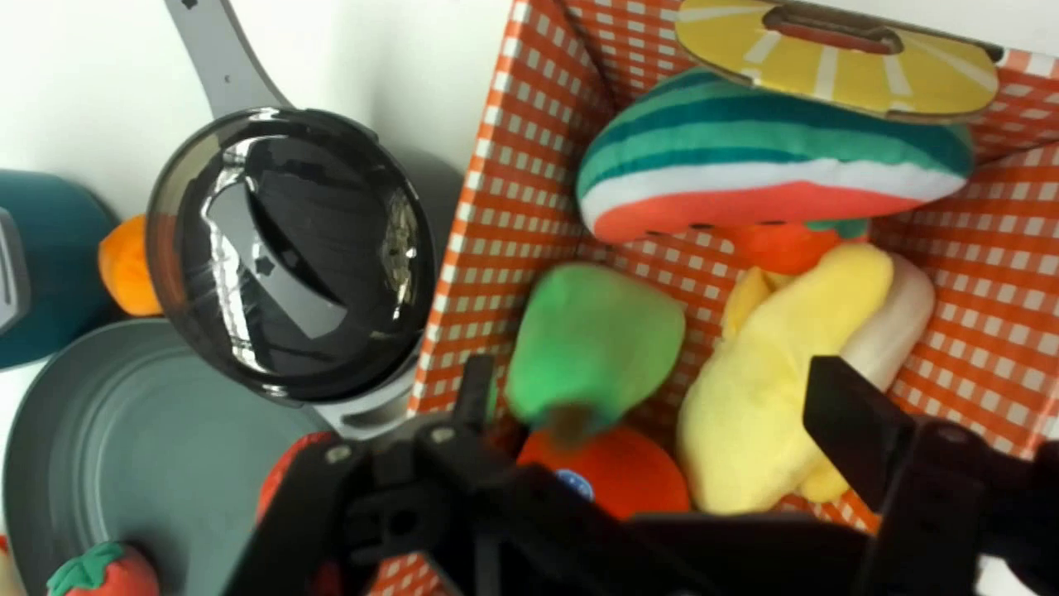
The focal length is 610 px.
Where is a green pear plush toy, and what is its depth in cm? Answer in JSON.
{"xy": [601, 332], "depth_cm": 22.2}
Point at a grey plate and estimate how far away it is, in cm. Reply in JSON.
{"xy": [149, 444], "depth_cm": 36.2}
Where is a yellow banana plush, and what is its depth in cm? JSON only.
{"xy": [751, 458], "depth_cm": 22.7}
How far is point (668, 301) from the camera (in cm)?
24.1
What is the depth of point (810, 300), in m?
0.20
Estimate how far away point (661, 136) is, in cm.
17.1
